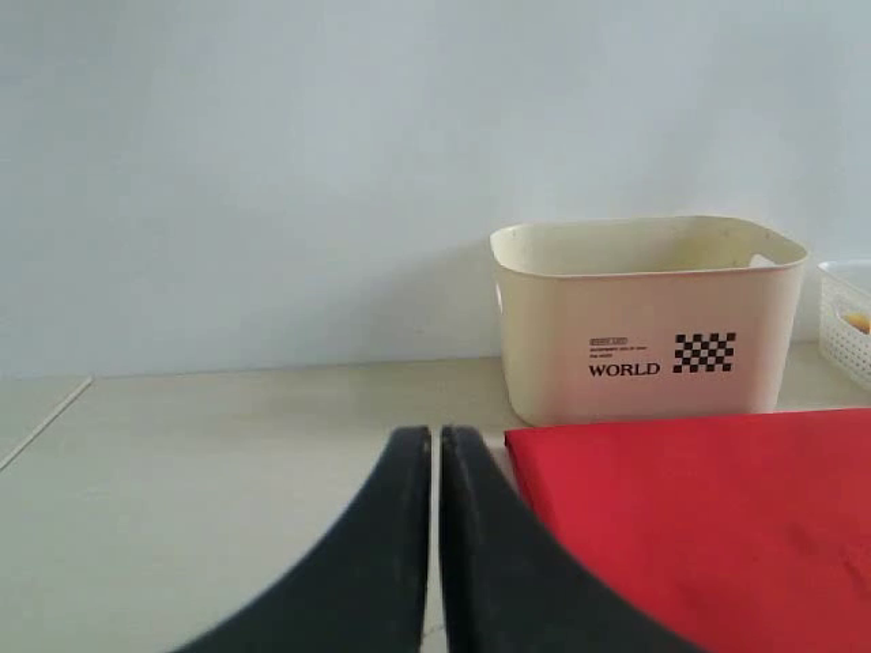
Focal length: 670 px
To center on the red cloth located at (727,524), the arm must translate right.
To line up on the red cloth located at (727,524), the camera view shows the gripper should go down.
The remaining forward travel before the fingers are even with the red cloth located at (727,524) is 25 centimeters.
